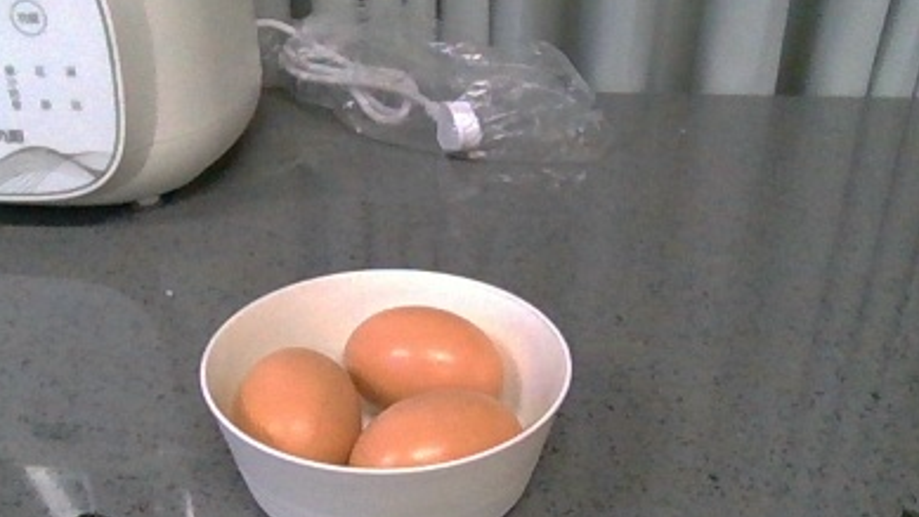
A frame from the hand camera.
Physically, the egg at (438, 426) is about 4.9 cm in length.
